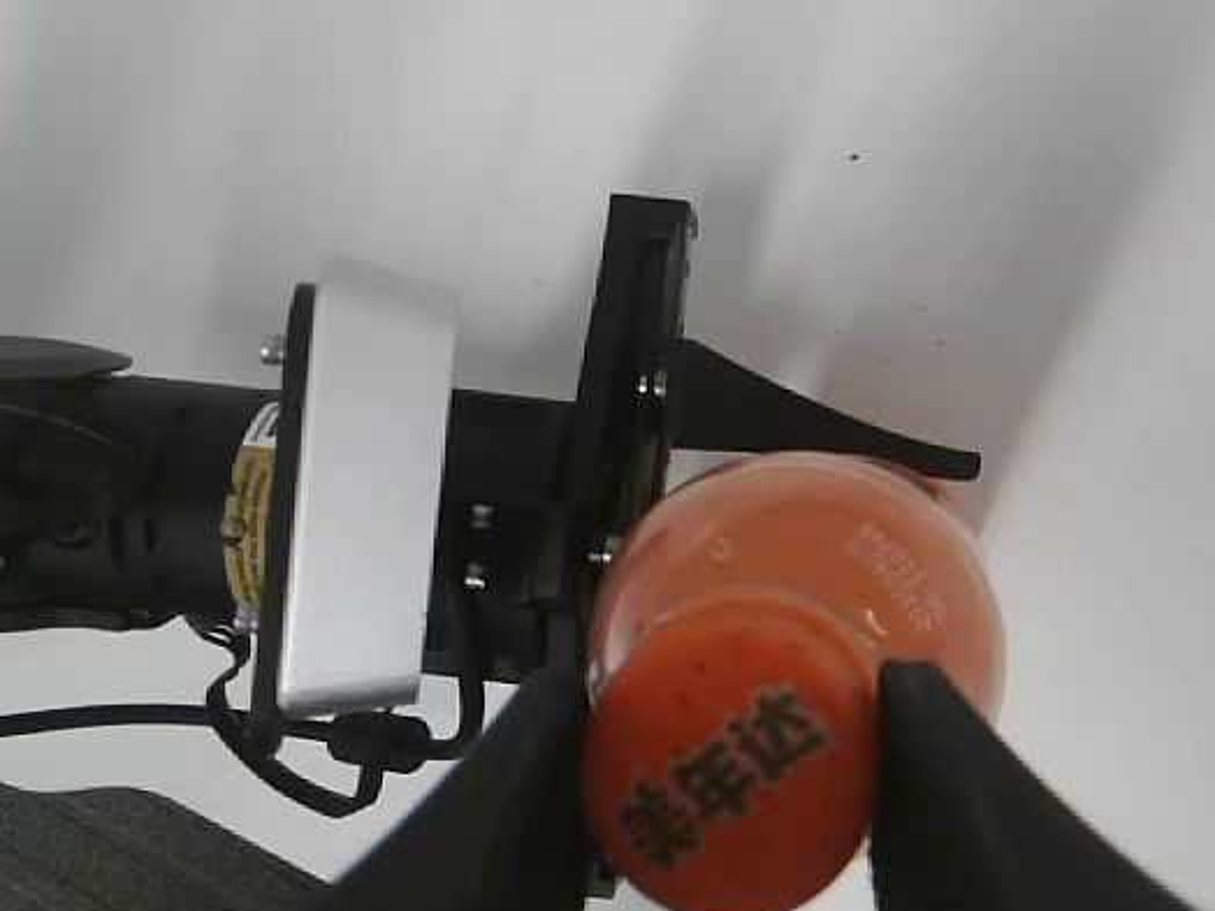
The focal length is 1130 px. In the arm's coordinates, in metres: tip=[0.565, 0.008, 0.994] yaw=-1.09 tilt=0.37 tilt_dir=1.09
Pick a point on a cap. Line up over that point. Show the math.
Cap: at (731, 789)
Going straight down, the gripper lands at: (736, 751)
Gap right in the image: about 0.002 m
Gap up in the image: about 0.000 m
Image right, in the arm's axes = (cos(yaw), sin(yaw)) = (cos(-1.09), sin(-1.09)) = (0.462, -0.887)
Image up, in the arm's axes = (-sin(yaw), cos(yaw)) = (0.887, 0.462)
Move = gap right * image right + gap up * image up = 0.002 * (0.462, -0.887) + 0.000 * (0.887, 0.462) = (0.001, -0.002) m
New position = tip + move = (0.565, 0.008) + (0.001, -0.002) = (0.566, 0.006) m
Distance to move = sqrt(0.001^2 + (-0.002)^2) = 0.002 m
Lined up already (within 0.02 m)? 0.002 < 0.02, so yes
